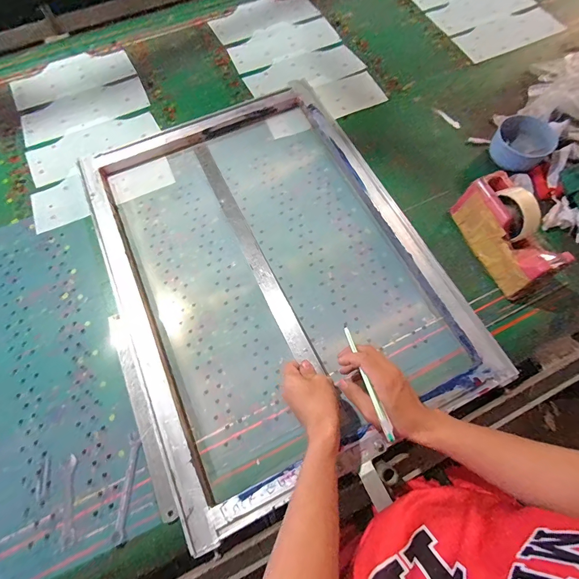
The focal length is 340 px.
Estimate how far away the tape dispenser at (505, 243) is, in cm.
59.1
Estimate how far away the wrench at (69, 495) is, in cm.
50.0
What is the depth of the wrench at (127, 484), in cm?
50.2
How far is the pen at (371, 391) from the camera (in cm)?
47.1
